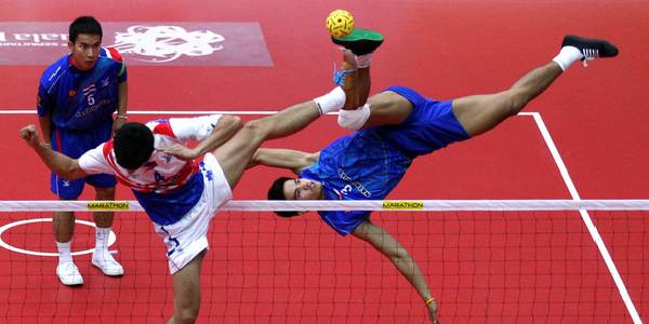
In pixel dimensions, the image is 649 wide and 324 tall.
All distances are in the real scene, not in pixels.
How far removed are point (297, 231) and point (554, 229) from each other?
8.75ft

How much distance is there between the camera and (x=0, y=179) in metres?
24.9

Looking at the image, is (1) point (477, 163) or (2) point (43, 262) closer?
(2) point (43, 262)

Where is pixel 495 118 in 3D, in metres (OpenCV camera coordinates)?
(1.44, -0.37, 19.47)

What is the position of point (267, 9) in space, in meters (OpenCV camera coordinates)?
(-0.87, -2.34, 35.50)

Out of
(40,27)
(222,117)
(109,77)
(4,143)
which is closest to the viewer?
(222,117)

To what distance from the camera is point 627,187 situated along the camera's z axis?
25.9 m

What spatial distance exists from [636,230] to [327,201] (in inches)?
286

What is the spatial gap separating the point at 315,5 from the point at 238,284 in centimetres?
1502

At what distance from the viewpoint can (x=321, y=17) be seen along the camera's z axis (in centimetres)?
3509

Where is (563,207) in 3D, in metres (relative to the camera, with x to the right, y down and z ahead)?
(1.81, 0.35, 17.66)

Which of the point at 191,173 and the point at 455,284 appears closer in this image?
the point at 191,173

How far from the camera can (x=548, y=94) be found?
99.5 ft

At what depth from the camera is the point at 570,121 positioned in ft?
95.0

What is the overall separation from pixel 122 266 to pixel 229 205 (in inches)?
189

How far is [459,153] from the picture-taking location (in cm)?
2706

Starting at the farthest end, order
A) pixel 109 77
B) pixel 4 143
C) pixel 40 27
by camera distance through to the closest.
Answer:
pixel 40 27 → pixel 4 143 → pixel 109 77

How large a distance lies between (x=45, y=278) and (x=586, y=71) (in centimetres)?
1243

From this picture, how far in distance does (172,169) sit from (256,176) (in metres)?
9.10

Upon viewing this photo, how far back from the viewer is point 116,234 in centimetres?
2286

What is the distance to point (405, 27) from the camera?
114 ft

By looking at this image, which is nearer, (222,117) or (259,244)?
(222,117)

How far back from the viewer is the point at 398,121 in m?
19.0
